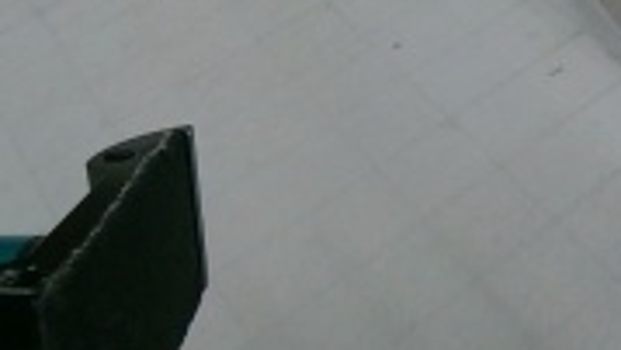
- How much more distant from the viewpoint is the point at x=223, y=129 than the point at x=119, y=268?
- 4.8 inches
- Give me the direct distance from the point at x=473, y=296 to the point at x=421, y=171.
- 1.4 inches
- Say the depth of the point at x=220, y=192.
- 7.6 inches
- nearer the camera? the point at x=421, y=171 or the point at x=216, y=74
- The point at x=421, y=171
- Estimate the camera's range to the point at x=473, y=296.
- 6.4 inches
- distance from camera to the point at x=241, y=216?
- 7.4 inches
